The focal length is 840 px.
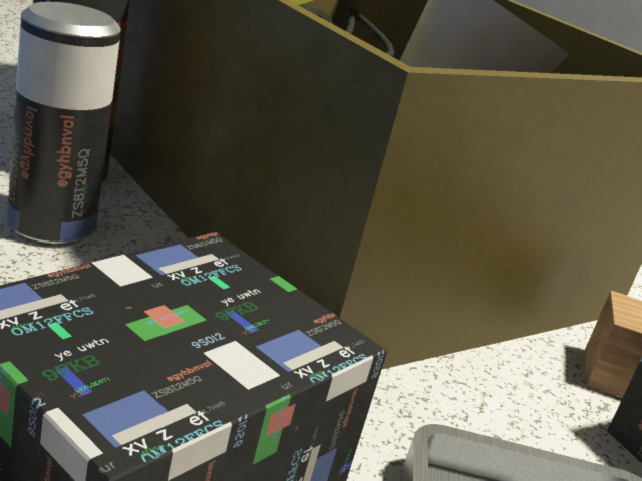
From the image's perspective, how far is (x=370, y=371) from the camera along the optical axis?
32.6 centimetres

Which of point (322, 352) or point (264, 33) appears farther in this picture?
point (264, 33)

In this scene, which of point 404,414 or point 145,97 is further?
point 145,97

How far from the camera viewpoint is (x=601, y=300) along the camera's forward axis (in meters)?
0.570

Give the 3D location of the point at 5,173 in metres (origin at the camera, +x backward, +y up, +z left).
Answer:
(-0.573, 0.045, 0.214)

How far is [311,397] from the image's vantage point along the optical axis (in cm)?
30.0

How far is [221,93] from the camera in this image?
1.640 feet

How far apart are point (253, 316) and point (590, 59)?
14.53 inches

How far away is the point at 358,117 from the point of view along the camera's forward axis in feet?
1.308

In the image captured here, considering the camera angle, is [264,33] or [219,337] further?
[264,33]

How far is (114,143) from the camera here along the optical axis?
63.3 centimetres

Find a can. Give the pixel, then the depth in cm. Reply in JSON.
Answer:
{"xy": [61, 121], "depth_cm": 46.5}

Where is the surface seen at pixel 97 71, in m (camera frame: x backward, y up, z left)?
(-0.462, 0.092, 0.122)

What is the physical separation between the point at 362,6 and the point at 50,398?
593 mm

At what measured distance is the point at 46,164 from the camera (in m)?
0.476

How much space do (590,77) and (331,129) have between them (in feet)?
0.478

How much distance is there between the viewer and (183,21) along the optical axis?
530 mm

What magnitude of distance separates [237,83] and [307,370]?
23.1cm
